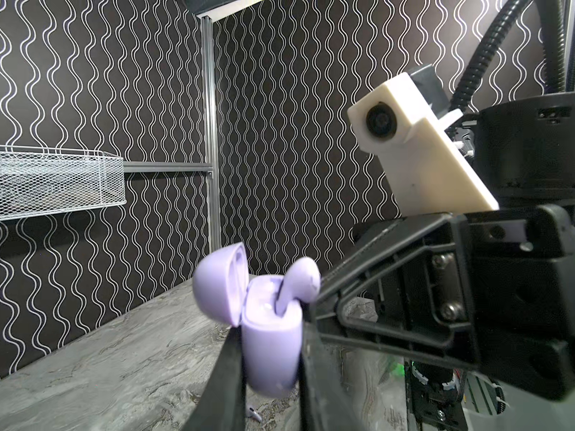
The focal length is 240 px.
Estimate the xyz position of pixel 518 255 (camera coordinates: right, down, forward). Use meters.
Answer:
(0.099, 0.016, 0.110)

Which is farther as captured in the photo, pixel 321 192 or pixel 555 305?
pixel 321 192

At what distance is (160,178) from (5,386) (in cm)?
55.6

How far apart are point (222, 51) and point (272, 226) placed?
672mm

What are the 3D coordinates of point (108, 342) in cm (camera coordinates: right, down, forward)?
(-42.5, 28.0, 56.5)

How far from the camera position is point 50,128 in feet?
1.713

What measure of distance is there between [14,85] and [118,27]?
31.4cm

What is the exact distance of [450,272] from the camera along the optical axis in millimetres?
117

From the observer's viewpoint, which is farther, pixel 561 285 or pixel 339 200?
pixel 339 200

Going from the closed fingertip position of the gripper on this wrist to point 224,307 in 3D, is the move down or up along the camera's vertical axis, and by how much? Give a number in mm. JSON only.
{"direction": "up", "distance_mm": 18}

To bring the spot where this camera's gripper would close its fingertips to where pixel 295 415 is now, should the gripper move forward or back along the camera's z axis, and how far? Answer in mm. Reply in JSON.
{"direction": "back", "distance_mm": 35}

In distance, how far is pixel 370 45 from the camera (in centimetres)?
68.5

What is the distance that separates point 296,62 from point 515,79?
22.75 inches

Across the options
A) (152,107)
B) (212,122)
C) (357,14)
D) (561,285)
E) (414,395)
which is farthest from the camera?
(212,122)

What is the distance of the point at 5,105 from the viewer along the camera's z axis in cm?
45.2

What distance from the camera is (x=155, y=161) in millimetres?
778

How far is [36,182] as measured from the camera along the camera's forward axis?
1.349 feet

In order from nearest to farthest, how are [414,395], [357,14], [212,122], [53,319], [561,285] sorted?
[561,285] < [414,395] < [53,319] < [357,14] < [212,122]

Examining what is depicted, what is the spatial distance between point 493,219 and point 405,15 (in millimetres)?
758

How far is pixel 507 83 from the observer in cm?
59.3

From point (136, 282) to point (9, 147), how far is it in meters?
0.449

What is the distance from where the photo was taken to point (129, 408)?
1.364 ft

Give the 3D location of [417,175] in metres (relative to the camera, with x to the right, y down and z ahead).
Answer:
(0.075, -0.022, 0.143)

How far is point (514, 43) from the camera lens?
0.574m

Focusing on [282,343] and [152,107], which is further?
[152,107]

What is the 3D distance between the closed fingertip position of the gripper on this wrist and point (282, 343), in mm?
24

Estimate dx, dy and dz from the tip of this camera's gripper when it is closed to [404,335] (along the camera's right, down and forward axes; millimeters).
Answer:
(57, 3, 15)
